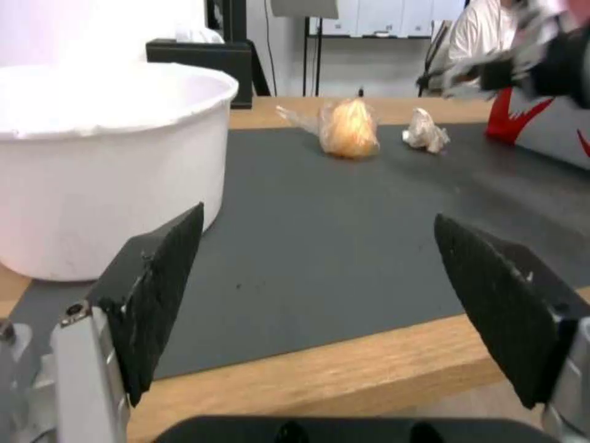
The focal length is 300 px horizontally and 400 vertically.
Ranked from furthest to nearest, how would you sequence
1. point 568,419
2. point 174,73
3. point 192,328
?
point 174,73 > point 192,328 > point 568,419

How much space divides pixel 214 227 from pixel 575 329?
25.6 cm

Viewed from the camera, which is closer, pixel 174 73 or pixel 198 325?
pixel 198 325

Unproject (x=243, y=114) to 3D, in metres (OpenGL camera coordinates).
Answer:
(-0.100, 0.167, -0.612)

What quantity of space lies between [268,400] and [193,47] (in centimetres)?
56.5

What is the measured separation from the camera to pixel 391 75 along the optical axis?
311.9 cm

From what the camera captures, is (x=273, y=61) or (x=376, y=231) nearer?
(x=376, y=231)

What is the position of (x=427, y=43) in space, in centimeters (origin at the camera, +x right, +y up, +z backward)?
(139.8, 138.2, -305.6)

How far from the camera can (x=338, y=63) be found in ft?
9.648

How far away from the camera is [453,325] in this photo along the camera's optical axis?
206mm

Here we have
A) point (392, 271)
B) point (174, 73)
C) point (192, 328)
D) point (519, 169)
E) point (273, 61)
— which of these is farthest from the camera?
point (273, 61)

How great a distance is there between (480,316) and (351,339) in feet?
0.341

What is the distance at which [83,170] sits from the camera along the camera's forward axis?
0.186 meters

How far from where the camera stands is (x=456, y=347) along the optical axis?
0.193m

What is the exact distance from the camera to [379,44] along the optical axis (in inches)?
116.71

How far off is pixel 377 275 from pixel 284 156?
0.232m

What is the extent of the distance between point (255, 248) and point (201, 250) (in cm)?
4.6

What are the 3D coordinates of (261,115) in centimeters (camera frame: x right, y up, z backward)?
(-6.3, 16.4, -61.0)

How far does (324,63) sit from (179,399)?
3.033 m

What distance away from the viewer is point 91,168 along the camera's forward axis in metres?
0.188

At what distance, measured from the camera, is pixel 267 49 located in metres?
2.733

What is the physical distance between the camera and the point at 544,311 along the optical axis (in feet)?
0.243

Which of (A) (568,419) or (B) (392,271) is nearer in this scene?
(A) (568,419)
